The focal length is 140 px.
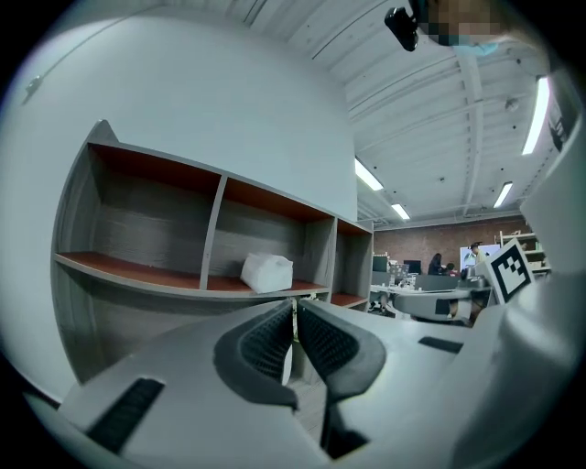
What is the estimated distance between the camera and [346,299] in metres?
0.46

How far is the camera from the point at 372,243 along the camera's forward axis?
50.9cm

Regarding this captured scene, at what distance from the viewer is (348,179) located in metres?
0.66

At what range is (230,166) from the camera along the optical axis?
338mm

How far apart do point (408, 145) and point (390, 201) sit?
1.86 m

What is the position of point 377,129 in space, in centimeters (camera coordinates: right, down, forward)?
(103.4, -129.0, 128.7)

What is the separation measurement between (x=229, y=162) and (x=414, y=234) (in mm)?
4945

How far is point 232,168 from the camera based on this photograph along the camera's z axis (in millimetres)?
342

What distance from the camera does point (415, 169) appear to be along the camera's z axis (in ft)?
5.68

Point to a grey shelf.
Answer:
(138, 239)

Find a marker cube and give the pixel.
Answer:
[513,265]

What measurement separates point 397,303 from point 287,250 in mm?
325

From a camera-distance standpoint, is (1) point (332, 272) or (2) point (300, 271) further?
(2) point (300, 271)

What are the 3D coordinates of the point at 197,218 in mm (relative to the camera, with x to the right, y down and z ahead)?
(-227, -39, 288)

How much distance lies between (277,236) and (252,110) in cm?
45.5

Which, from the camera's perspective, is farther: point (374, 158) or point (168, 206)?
point (374, 158)

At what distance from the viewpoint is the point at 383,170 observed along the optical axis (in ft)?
6.52

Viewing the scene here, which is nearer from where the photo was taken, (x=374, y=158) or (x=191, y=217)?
(x=191, y=217)

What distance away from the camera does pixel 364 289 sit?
49.3 cm
